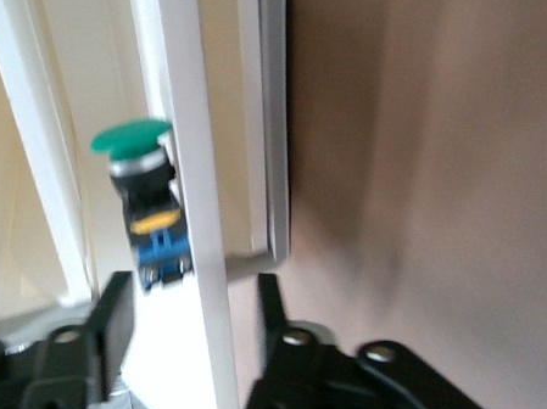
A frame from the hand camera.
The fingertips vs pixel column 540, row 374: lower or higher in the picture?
Higher
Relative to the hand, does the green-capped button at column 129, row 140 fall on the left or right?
Left
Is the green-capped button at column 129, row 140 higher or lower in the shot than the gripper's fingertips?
Higher
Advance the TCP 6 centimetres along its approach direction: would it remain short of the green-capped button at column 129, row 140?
No
